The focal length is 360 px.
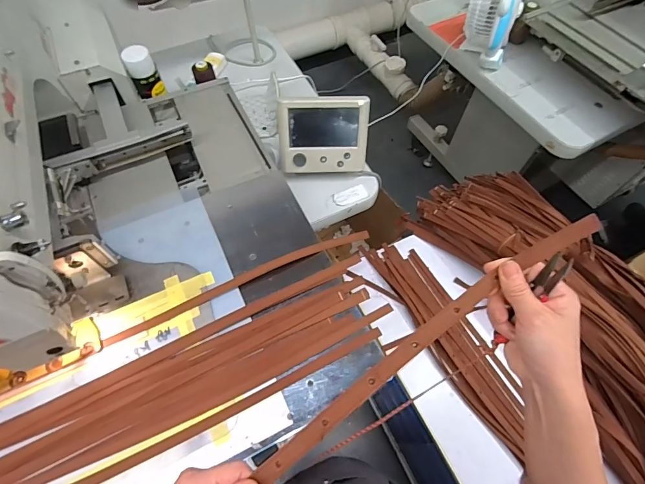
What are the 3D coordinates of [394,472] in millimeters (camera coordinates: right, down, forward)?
(237, 755, 1190)

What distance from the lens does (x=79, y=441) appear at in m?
0.508

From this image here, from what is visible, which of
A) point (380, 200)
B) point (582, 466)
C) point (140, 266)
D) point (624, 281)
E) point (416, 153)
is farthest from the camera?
point (416, 153)

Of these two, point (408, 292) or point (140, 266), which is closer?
point (140, 266)

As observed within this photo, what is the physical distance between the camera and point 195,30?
1395mm

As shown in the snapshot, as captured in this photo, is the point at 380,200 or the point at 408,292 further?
the point at 380,200

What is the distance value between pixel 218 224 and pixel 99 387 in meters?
0.321

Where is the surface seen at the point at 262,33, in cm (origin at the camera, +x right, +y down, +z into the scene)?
(-18.7, -65.5, 113.7)

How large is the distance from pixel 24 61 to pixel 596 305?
1.207 m

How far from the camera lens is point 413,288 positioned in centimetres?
99.3

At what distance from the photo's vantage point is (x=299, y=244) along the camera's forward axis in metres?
0.673

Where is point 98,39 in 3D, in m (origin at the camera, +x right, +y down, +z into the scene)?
(-0.501, -0.454, 0.810)

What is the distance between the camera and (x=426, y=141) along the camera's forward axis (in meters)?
1.879

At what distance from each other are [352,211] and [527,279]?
0.563 metres

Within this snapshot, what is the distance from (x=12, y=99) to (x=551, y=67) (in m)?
1.413

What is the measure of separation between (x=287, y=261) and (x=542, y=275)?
0.422m

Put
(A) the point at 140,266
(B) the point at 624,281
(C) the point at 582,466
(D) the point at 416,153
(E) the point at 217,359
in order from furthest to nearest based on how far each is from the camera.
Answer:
(D) the point at 416,153 → (B) the point at 624,281 → (A) the point at 140,266 → (E) the point at 217,359 → (C) the point at 582,466

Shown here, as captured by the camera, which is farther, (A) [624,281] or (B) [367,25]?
(B) [367,25]

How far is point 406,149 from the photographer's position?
77.85 inches

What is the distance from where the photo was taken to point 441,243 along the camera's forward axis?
104.9 centimetres

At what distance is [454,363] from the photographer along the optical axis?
0.897m

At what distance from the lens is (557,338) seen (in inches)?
11.69

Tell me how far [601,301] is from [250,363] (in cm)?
75.8
